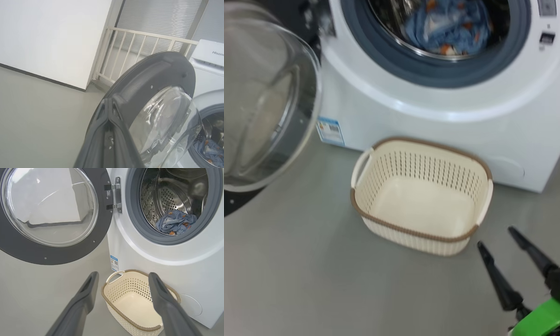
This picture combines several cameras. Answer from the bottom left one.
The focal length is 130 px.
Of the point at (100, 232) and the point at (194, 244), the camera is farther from the point at (100, 232).
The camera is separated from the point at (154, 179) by 24.6 inches.
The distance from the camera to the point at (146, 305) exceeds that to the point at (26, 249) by 5.6 inches.
